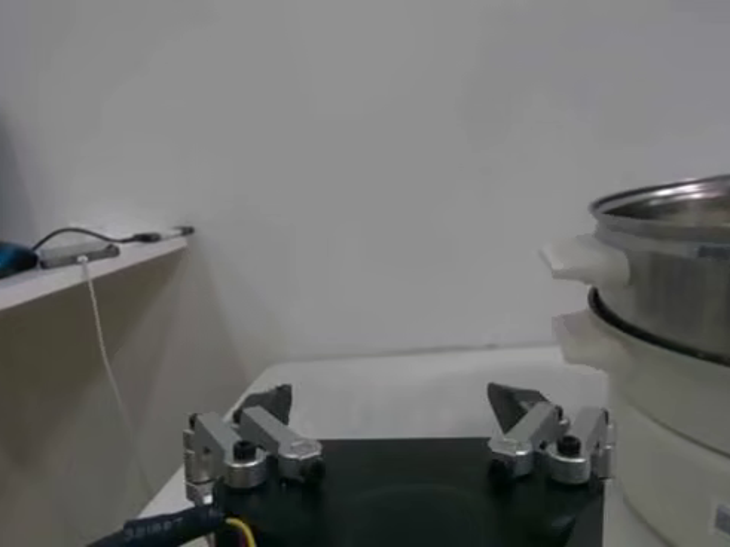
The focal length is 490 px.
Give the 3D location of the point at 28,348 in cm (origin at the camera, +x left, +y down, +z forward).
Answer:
(57.8, 12.9, 83.0)

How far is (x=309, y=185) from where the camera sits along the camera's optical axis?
0.691 metres

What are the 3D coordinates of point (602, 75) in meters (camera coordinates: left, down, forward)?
(-0.287, -0.239, 0.594)

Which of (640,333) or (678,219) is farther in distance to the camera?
(678,219)

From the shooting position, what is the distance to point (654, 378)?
29.6cm

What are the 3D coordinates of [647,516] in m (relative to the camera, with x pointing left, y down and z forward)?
(-0.191, 0.164, 0.327)

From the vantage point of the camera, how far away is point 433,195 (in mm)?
663

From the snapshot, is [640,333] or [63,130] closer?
[640,333]

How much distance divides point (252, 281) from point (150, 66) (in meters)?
0.337

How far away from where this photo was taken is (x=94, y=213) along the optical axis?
761 mm

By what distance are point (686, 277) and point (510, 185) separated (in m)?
0.398

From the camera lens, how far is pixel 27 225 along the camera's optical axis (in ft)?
2.579

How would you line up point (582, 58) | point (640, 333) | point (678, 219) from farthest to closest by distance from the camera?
point (582, 58)
point (678, 219)
point (640, 333)

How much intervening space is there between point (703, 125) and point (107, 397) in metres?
0.958

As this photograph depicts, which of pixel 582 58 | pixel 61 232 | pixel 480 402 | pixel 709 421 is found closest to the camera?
pixel 709 421

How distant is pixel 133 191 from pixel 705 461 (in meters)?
0.754

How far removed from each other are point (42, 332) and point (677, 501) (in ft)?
2.963

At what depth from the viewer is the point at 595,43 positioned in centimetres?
58.9

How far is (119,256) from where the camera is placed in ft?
1.889

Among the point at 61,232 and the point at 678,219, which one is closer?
the point at 678,219

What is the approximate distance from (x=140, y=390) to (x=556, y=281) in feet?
2.237

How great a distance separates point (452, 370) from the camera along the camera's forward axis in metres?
0.633

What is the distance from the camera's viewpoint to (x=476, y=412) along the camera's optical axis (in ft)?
1.716
